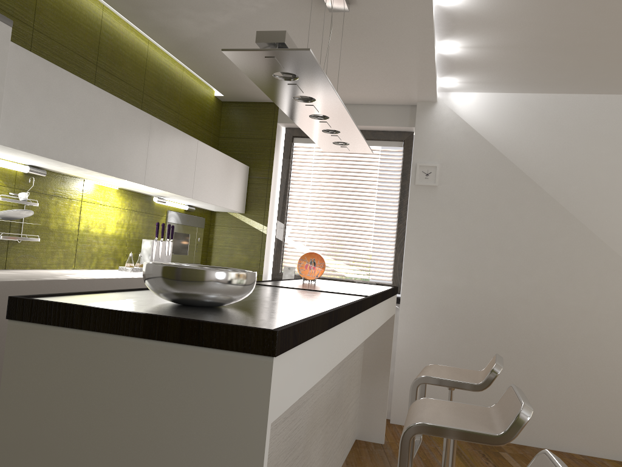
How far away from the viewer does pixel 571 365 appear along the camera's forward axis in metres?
4.10

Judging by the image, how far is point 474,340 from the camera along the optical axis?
14.1ft

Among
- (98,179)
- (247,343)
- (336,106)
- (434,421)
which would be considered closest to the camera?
(247,343)

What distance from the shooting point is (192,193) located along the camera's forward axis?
12.8 feet

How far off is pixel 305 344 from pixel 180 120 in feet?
11.0

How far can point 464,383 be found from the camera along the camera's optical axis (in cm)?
269

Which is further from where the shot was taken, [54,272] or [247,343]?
[54,272]

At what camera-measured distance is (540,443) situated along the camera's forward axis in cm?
412

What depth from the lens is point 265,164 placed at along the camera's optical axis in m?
4.92

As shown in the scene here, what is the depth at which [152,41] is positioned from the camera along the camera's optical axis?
150 inches

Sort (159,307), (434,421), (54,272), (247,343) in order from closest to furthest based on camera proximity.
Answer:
(247,343) → (159,307) → (434,421) → (54,272)

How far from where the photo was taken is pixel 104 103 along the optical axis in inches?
112

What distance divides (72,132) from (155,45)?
4.97 feet

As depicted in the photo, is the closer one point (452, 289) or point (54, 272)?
point (54, 272)

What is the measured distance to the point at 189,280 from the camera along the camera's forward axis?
1347 millimetres

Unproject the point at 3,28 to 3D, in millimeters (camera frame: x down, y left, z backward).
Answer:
(-769, 1155, -2026)

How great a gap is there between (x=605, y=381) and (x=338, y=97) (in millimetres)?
3194

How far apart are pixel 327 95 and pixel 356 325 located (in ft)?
3.20

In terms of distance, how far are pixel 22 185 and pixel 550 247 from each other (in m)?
3.65

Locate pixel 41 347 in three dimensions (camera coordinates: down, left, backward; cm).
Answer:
(26, 62, -123)

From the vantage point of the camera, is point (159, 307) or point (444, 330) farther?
point (444, 330)

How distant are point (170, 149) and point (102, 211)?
23.3 inches

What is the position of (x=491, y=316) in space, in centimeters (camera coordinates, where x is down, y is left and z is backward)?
(66, -143, -427)
